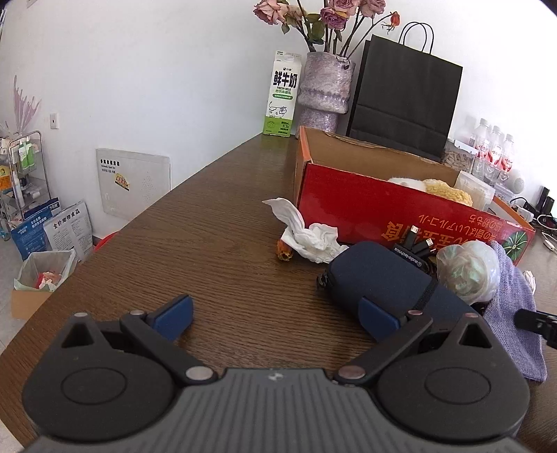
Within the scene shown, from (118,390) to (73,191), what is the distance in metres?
1.49

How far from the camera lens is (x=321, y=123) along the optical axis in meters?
0.61

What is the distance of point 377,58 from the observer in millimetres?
495

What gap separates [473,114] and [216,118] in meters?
0.82

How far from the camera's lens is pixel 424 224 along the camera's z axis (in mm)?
226

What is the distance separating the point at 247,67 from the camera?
2.177 feet

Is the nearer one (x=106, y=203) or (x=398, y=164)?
(x=398, y=164)

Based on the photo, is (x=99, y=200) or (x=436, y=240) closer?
(x=436, y=240)

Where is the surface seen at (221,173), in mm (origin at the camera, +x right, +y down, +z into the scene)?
(-78, -86, 360)

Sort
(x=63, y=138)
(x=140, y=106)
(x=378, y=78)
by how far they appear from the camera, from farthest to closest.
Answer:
1. (x=63, y=138)
2. (x=140, y=106)
3. (x=378, y=78)

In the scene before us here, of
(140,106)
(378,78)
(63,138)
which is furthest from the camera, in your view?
(63,138)

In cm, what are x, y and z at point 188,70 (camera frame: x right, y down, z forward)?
(-28.6, -53.0, 69.5)

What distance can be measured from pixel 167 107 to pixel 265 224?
766 millimetres

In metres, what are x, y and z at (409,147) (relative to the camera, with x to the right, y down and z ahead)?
(0.338, -0.218, 0.575)

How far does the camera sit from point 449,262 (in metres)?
0.18

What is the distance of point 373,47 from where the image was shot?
48.3 centimetres

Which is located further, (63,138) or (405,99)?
(63,138)

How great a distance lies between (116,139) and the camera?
0.87m

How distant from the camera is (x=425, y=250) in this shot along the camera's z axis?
0.22 meters

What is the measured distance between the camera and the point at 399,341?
7.3 cm

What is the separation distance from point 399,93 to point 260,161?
1.337ft

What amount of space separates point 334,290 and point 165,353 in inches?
4.89

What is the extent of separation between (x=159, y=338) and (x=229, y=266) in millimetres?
124
